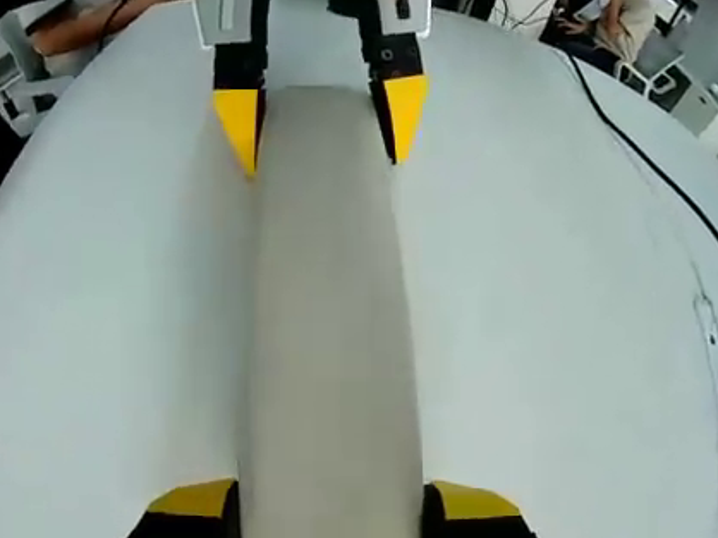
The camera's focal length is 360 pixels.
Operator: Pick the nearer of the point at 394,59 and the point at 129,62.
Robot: The point at 394,59.
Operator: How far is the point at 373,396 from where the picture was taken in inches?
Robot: 4.0 inches.
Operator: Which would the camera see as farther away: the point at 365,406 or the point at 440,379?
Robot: The point at 440,379.
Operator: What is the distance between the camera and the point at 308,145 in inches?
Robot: 5.7 inches.
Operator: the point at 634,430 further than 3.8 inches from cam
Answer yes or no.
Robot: Yes.
